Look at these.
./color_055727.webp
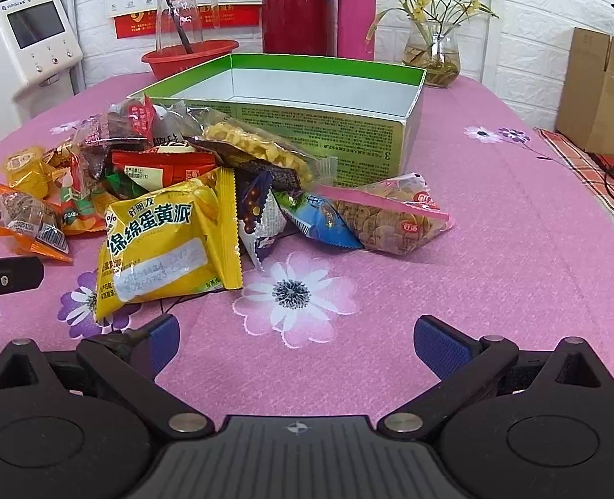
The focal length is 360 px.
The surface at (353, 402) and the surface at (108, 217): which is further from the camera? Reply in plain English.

The surface at (108, 217) is farther.

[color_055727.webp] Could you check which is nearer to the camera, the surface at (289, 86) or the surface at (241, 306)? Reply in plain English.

It looks like the surface at (241, 306) is nearer.

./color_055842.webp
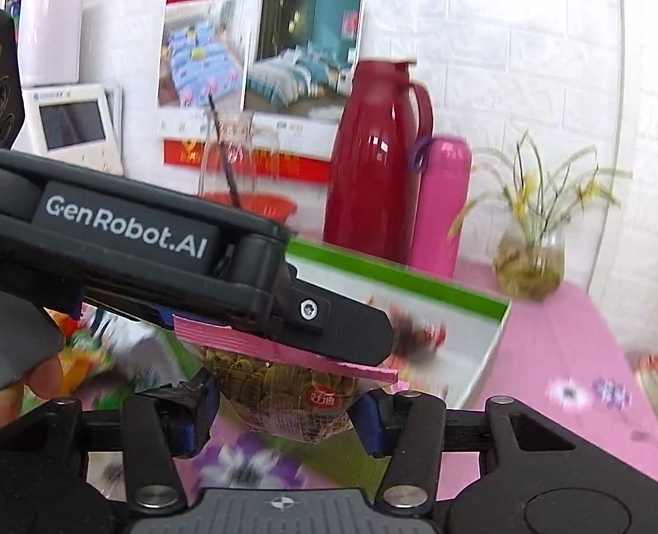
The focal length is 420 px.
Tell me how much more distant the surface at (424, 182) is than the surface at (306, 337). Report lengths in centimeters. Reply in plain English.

It's 40.5 cm deeper.

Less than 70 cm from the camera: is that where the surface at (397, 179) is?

yes

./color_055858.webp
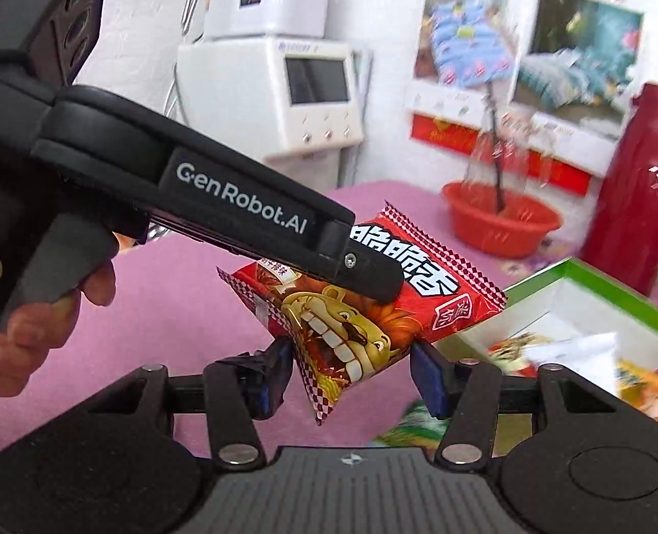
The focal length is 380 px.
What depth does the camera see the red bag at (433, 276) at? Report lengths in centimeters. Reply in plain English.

14.5 cm, roughly.

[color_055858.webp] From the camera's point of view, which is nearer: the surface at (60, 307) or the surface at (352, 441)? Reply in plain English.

That would be the surface at (60, 307).

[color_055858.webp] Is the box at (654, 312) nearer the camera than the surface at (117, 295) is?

yes

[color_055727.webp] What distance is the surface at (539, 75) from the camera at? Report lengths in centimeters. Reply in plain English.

About 61.6 cm.

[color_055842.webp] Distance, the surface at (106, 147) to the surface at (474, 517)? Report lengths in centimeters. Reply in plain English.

About 91.6 cm, straight-line.

